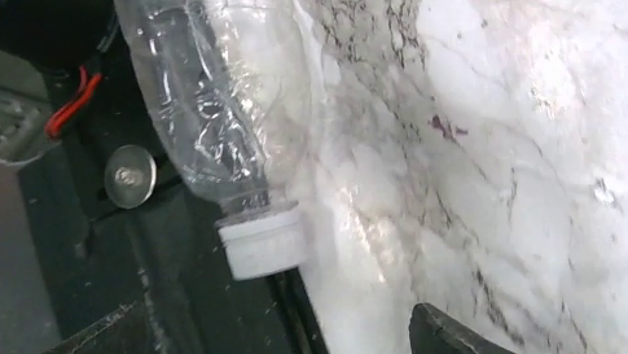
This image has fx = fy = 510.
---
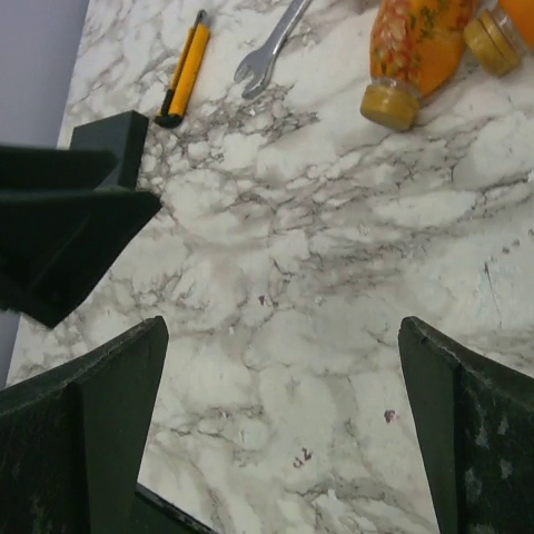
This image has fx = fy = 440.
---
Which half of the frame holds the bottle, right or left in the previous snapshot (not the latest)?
left
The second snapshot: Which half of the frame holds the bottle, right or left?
right
